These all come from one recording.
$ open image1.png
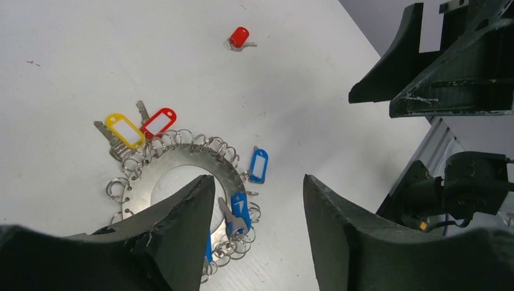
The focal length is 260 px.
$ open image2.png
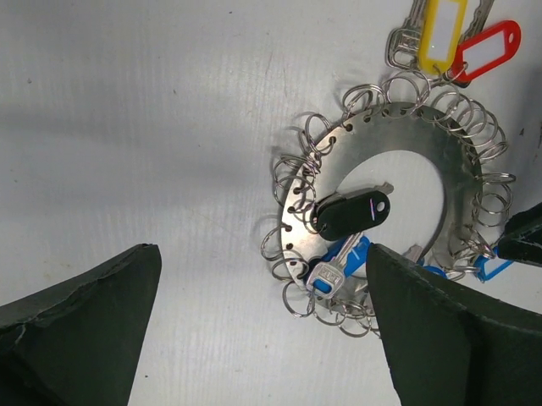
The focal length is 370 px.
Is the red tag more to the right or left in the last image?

right

